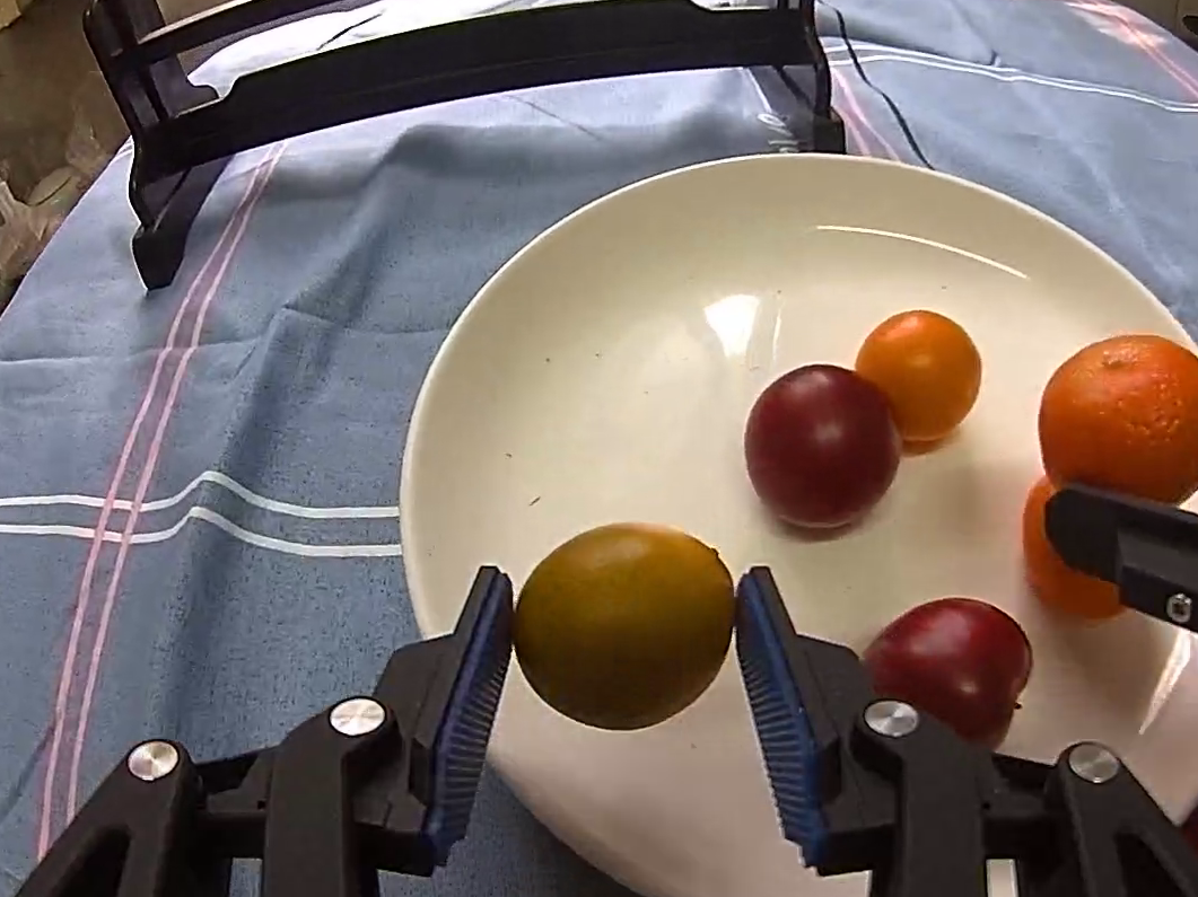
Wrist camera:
To pick up the red tomato located at (821, 440), how wide is it across?
A: 6 centimeters B: 4 centimeters C: 10 centimeters
B
Is it the black stand located at (187, 129) or the red tomato located at (821, 440) that's farther from the camera?
A: the red tomato B: the black stand
B
what depth is the white plate located at (595, 384) at
A: 40 centimeters B: 22 centimeters
B
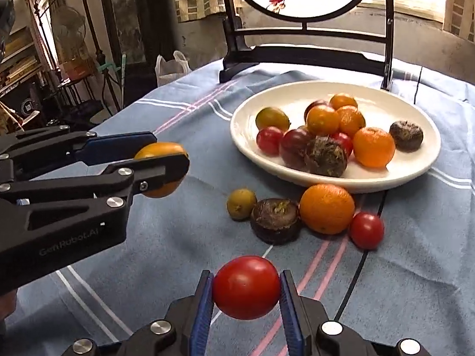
To pick up the dark brown wrinkled fruit located at (275, 218), how wide is it across?
A: 2 centimeters B: 4 centimeters
B
Is it the round white ceramic plate or the red fruit located at (270, 137) that's farther from the camera?
A: the red fruit B: the round white ceramic plate
B
what depth is the dark brown wrinkled fruit located at (275, 218) at
A: 7 centimeters B: 12 centimeters C: 21 centimeters
C
